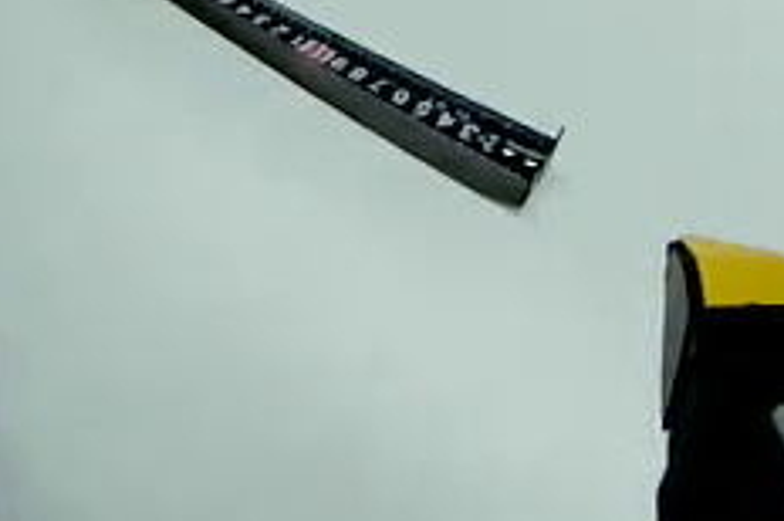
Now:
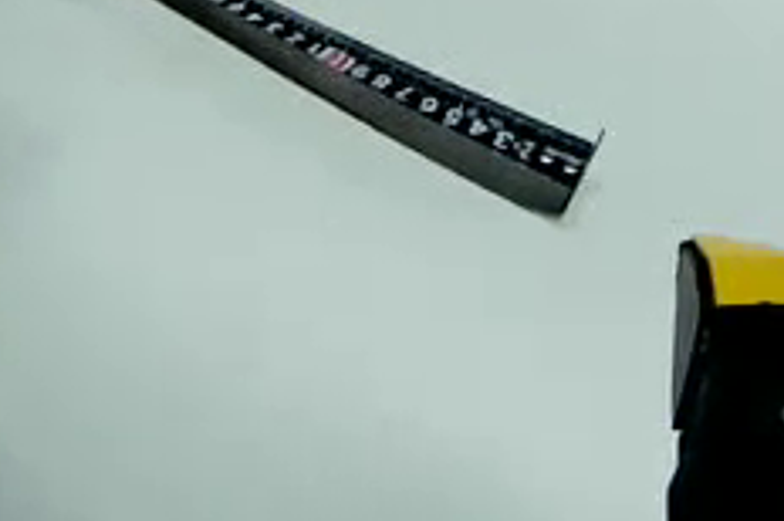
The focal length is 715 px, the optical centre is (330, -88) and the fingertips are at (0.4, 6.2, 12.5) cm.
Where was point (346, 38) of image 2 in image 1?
[326, 31]
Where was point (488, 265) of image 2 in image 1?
[451, 253]
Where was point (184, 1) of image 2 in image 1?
out of view
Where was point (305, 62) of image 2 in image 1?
[290, 54]
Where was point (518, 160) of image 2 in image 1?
[482, 153]
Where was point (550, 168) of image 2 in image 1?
[511, 161]
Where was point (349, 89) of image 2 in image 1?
[329, 81]
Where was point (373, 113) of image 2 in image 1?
[351, 104]
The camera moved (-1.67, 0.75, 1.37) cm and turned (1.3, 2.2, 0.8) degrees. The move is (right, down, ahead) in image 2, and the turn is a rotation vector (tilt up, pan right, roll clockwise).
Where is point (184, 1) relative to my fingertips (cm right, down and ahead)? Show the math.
Match in image 1: out of view, so can't triangulate
Depth by eye ≈ 29.4 cm
Right of the camera = (x - centre x) * depth / focal length = (184 - 330) * 29.4 / 715 = -6.0 cm
Down from the camera = (y - centre y) * depth / focal length = (1 - (-88)) * 29.4 / 715 = 3.7 cm
From the fingertips = (right, down, depth) - fingertips = (-6.0, 3.7, 29.4) - (0.4, 6.2, 12.5) = (-6.4, -2.5, 16.9) cm
Would closing now pinch that exact spot? no
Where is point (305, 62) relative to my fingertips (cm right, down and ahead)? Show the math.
Match in image 1: (290, 54)
Lens distortion: small
Corrected for the turn = (290, 54) rotated by (-1.3, -2.2, -0.8) degrees = (264, 72)
Disparity in x = 264 - 305 = -41 px
Pixels from centre = 264 - 330 = -66 px
Depth = (focal length * move right - pixels from centre * move ahead) / disparity = (715 * (-1.67) - (-66) * 1.37) / (-41) = (-1194.05 - (-90.42)) / (-41) = -1103.63 / (-41) = 26.9 cm
Right of the camera = (x - centre x) * depth / focal length = (305 - 330) * 26.9 / 715 = -0.9 cm
Down from the camera = (y - centre y) * depth / focal length = (62 - (-88)) * 26.9 / 715 = 5.6 cm
From the fingertips = (right, down, depth) - fingertips = (-0.9, 5.6, 26.9) - (0.4, 6.2, 12.5) = (-1.3, -0.6, 14.4) cm
Would closing now pinch that exact spot? no
